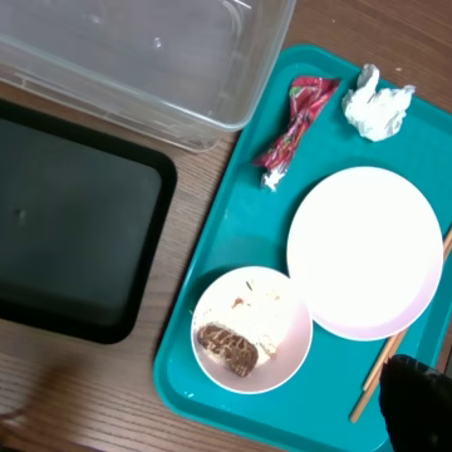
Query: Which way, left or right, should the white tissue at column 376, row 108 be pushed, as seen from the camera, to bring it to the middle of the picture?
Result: left
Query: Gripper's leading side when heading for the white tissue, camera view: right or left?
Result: right
